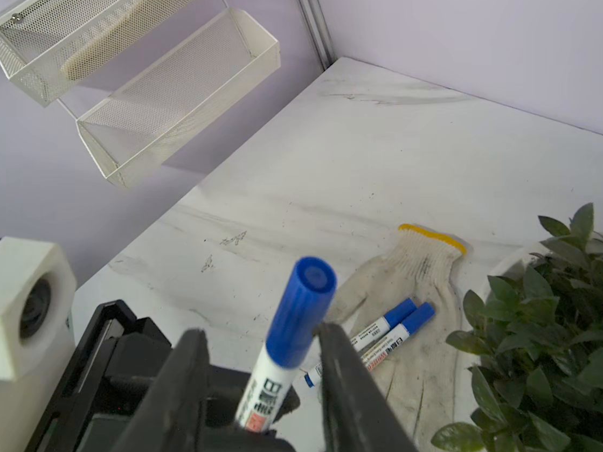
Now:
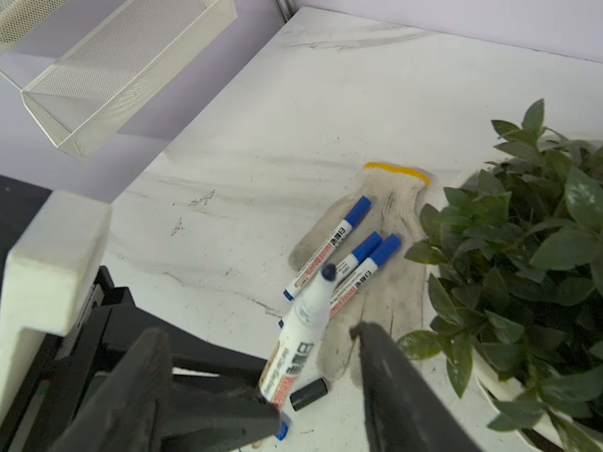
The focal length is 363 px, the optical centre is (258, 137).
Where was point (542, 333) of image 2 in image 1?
[588, 445]
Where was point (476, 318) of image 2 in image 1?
[518, 417]
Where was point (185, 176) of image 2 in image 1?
[217, 213]
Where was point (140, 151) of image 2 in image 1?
[176, 183]
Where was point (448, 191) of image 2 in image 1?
[491, 280]
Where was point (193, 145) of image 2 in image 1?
[227, 182]
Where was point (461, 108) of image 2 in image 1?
[500, 179]
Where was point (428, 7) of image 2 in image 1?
[469, 73]
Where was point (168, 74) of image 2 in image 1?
[212, 116]
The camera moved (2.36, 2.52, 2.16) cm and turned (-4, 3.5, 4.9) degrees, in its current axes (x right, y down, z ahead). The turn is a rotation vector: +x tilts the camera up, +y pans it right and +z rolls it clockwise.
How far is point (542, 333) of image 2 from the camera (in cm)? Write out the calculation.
Match in image 1: (588, 445)
Lens distortion: small, but non-square pixels can throw off triangulation
Estimated depth ≈ 17.1 cm
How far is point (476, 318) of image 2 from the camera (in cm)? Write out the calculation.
Match in image 1: (518, 417)
Lens distortion: small, but non-square pixels can throw off triangulation
Estimated depth ≈ 18.2 cm
